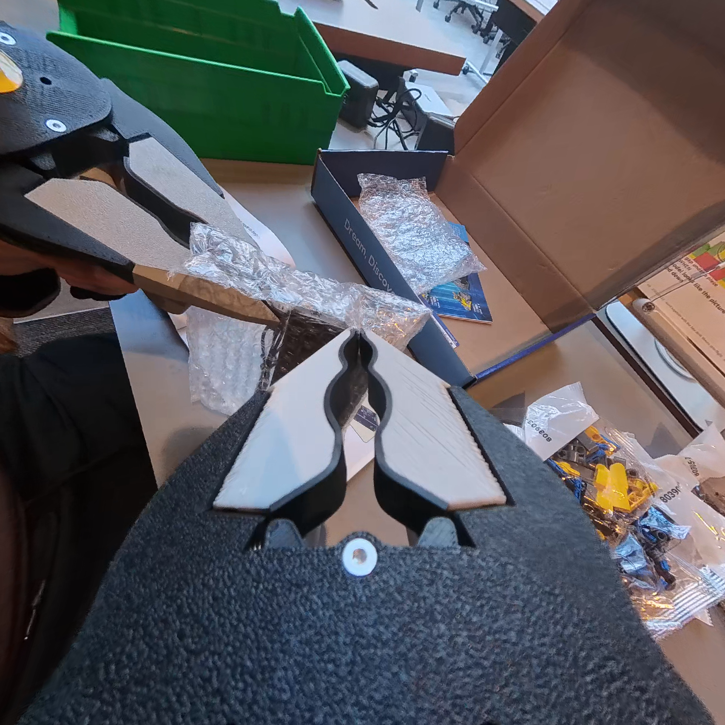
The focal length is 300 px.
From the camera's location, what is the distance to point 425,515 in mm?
67

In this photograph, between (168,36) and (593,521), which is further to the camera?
(168,36)

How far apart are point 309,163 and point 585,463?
49.4 cm

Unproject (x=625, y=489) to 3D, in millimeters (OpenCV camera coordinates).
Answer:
(214, 104, 247)

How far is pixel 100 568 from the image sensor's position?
24.5 cm

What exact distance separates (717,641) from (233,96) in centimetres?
72.8

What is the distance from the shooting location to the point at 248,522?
6.0 cm

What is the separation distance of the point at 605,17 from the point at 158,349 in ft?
2.00

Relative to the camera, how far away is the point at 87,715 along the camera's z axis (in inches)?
1.44

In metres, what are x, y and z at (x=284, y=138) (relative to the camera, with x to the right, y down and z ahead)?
(-0.101, -0.291, 0.394)

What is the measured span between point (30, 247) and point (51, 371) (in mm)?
284

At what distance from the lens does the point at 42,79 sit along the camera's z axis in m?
0.13

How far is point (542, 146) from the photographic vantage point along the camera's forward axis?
15.89 inches

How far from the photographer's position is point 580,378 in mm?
399

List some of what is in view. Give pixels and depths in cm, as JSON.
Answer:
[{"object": "green plastic bin", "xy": [204, 86], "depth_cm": 31.7}]

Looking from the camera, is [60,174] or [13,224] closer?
[13,224]

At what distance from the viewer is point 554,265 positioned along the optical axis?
40.2 cm

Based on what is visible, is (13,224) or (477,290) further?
(477,290)
